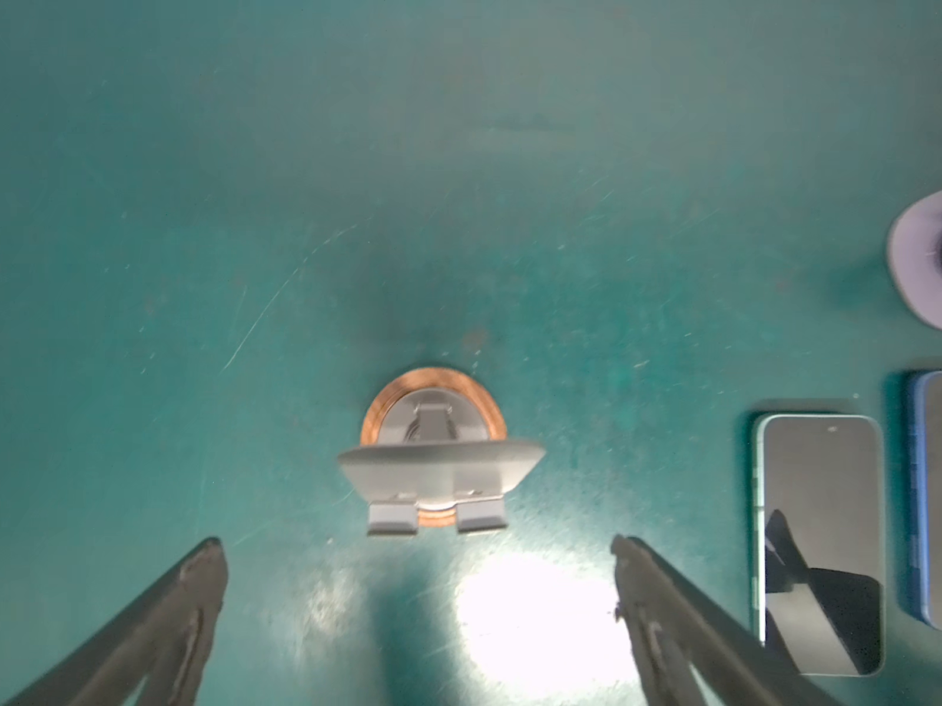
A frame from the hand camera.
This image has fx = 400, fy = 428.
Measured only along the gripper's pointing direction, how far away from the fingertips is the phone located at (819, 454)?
0.124m
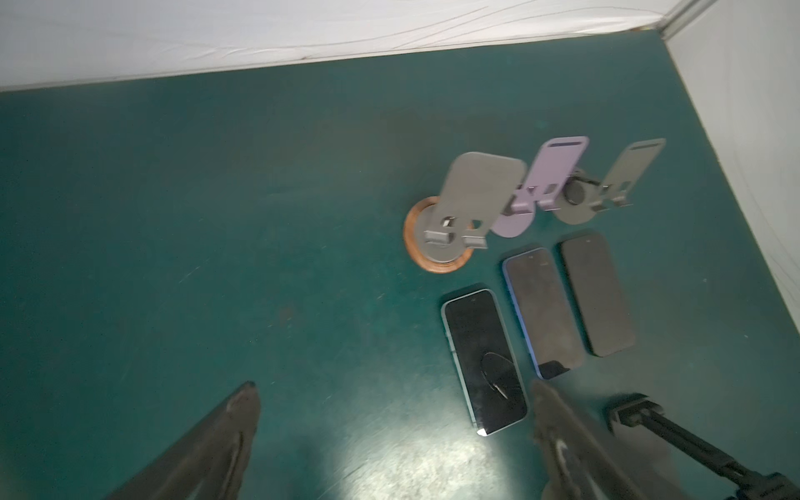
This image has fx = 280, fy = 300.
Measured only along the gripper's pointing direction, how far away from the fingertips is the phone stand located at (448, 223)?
0.199m
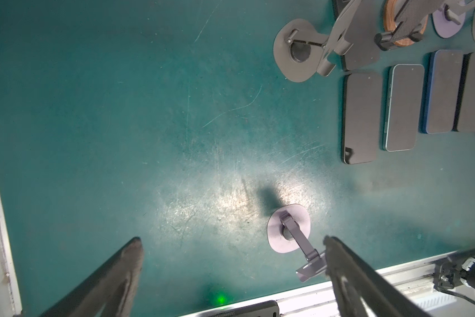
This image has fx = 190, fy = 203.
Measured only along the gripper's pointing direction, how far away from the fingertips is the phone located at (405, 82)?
0.287m
